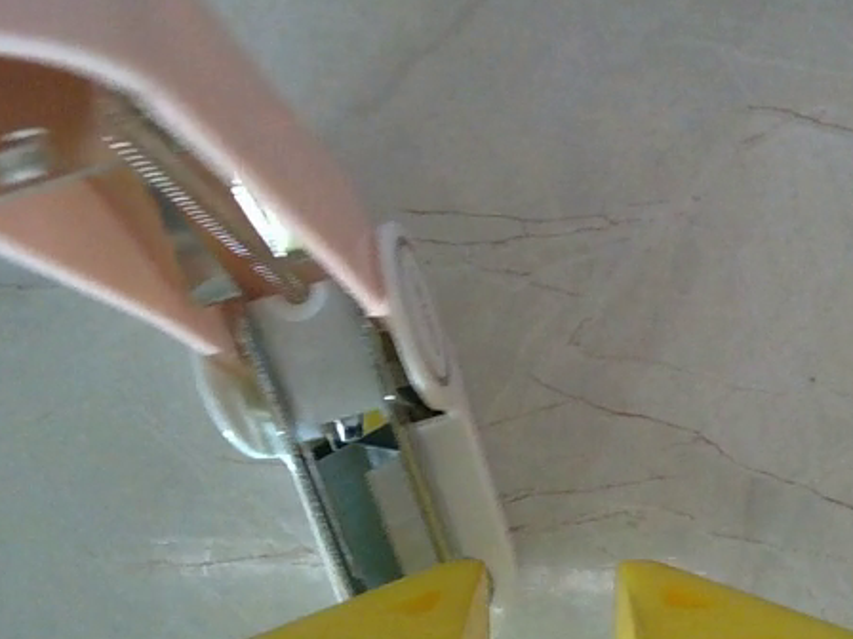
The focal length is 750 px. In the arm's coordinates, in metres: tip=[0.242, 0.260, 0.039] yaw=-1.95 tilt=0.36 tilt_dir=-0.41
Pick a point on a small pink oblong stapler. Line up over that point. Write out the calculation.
Small pink oblong stapler: at (54, 97)
Where the gripper would land: (546, 520)
Error right in the image ≈ -0.035 m
Error up in the image ≈ 0.056 m
Image right, in the arm's axes = (cos(yaw), sin(yaw)) = (cos(-1.95), sin(-1.95)) = (-0.370, -0.929)
Image up, in the arm's axes = (-sin(yaw), cos(yaw)) = (0.929, -0.370)
Move = error right × image right + error up × image up = -0.035 × (-0.370, -0.929) + 0.056 × (0.929, -0.370) = (0.065, 0.012) m
Target = tip + move = (0.242, 0.260) + (0.065, 0.012) = (0.307, 0.272) m
Distance to move = √(0.065² + 0.012²) = 0.066 m
Lined up already (within 0.02 m)? 0.066 ≥ 0.02, so no
